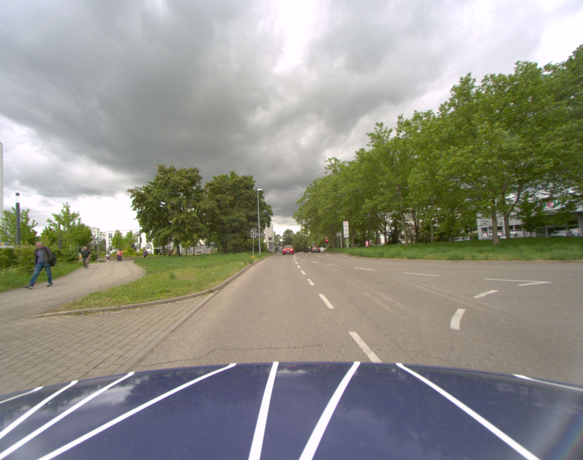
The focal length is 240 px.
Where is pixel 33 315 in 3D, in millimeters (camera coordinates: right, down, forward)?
(-6160, 2024, 5217)

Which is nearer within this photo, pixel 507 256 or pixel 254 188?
pixel 507 256

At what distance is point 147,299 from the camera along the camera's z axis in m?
5.91

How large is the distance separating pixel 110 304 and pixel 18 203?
20.8 m

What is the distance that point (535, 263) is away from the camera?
44.0ft

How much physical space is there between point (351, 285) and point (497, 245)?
18.4 meters

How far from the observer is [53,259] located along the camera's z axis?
8.64 m

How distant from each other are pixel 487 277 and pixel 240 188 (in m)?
26.2

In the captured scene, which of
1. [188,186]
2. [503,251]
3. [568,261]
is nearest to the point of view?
[568,261]

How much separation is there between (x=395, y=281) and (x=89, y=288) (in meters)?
11.9

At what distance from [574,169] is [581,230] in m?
44.3

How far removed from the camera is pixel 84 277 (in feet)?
39.4

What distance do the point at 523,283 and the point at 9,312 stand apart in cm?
1569

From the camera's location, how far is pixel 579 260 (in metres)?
13.4

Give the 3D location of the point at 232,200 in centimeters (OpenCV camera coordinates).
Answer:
(-704, -341, 2811)

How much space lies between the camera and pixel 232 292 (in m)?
7.85

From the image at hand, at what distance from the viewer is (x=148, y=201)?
20713mm

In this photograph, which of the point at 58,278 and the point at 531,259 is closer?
the point at 58,278

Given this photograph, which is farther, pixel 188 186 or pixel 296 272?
pixel 188 186

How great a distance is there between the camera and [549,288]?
319 inches

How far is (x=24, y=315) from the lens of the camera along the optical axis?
204 inches

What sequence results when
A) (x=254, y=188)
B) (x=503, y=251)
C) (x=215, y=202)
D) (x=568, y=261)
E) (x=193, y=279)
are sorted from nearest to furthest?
1. (x=193, y=279)
2. (x=568, y=261)
3. (x=503, y=251)
4. (x=215, y=202)
5. (x=254, y=188)

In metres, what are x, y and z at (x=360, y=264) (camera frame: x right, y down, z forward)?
(4.67, 2.37, 16.87)
